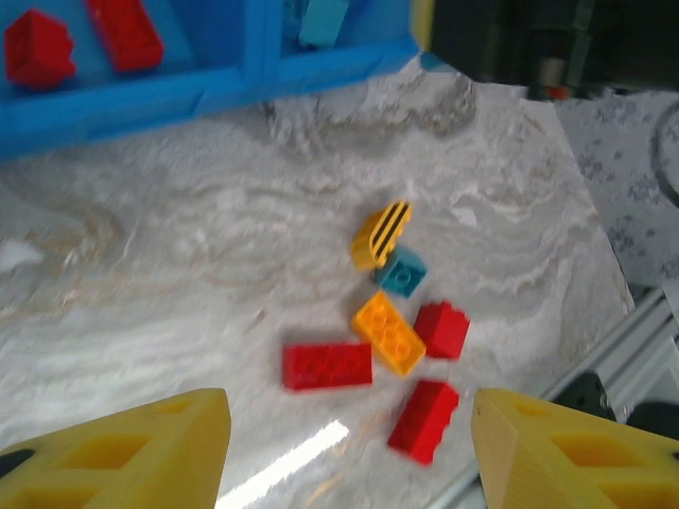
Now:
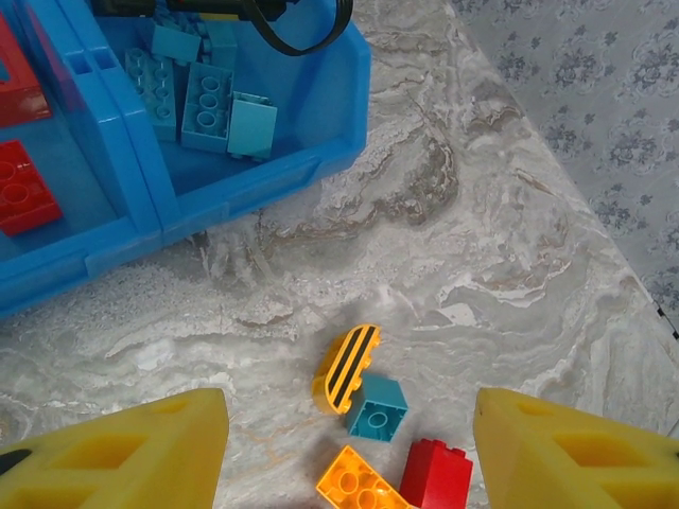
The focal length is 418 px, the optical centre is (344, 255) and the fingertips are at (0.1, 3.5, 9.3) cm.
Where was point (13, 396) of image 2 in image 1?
[119, 208]
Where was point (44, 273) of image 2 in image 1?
[166, 100]
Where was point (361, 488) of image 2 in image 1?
[386, 327]
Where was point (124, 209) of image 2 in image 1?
[232, 60]
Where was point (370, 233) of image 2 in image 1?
[404, 136]
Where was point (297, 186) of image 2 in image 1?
[358, 77]
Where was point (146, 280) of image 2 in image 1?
[225, 135]
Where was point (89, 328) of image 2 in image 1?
[179, 166]
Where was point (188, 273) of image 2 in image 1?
[259, 136]
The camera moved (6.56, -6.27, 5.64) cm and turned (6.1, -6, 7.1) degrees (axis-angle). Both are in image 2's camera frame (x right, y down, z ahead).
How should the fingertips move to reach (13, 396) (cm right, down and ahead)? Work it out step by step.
In image 1: (119, 208)
Lens distortion: small
With the camera's turn undone = (119, 208) rotated by (-6.1, 6, -7.1) degrees = (172, 278)
Shift in x = 172 - 13 = 159 px
Pixels from centre = 172 - 344 = -172 px
Depth = (focal length * move right - pixels from centre * move ahead) / shift = (418 * 6.56 - (-172) * 5.64) / 159 = (2742.08 - (-970.08)) / 159 = 3712.16 / 159 = 23.3 cm
Right of the camera: about -18.8 cm
Down from the camera: about 8.0 cm
Offset = (right, down, depth) - fingertips = (-18.8, 8.0, 23.3) - (0.1, 3.5, 9.3) = (-18.9, 4.5, 14.0) cm
Between the fingers? no
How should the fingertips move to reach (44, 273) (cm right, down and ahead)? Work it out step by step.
In image 1: (166, 100)
Lens distortion: small
With the camera's turn undone = (166, 100) rotated by (-6.1, 6, -7.1) degrees = (206, 172)
Shift in x = 206 - 44 = 162 px
Pixels from centre = 206 - 344 = -138 px
Depth = (focal length * move right - pixels from centre * move ahead) / shift = (418 * 6.56 - (-138) * 5.64) / 162 = (2742.08 - (-778.32)) / 162 = 3520.4 / 162 = 21.7 cm
Right of the camera: about -15.8 cm
Down from the camera: about 0.9 cm
Offset = (right, down, depth) - fingertips = (-15.8, 0.9, 21.7) - (0.1, 3.5, 9.3) = (-15.9, -2.6, 12.4) cm
Between the fingers? no
